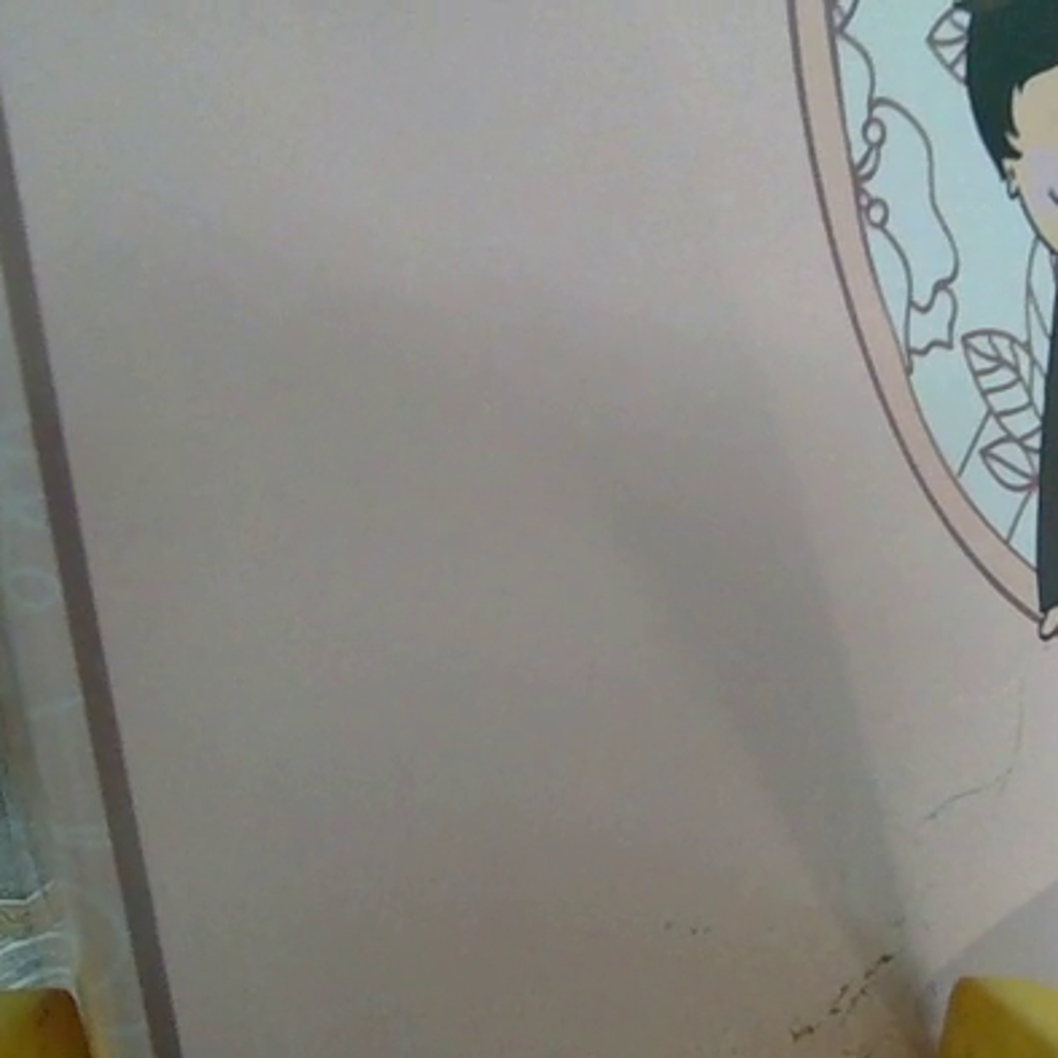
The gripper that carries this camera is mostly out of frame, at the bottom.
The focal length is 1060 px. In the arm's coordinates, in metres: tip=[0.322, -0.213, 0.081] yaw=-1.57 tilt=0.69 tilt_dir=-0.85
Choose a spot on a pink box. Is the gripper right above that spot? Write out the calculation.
Pink box: at (428, 672)
Going straight down, the gripper lands at: (508, 1042)
Gap right in the image ≈ -0.017 m
Gap up in the image ≈ 0.033 m
Image right, in the arm's axes = (cos(yaw), sin(yaw)) = (cos(-1.57), sin(-1.57)) = (0.001, -1.000)
Image up, in the arm's axes = (-sin(yaw), cos(yaw)) = (1.000, 0.001)
Move = gap right × image right + gap up × image up = -0.017 × (0.001, -1.000) + 0.033 × (1.000, 0.001) = (0.033, 0.017) m
Target = tip + move = (0.322, -0.213) + (0.033, 0.017) = (0.355, -0.196) m
Length of the move = √(0.033² + 0.017²) = 0.037 m
Lined up (within 0.02 m)? 0.037 ≥ 0.02, so no
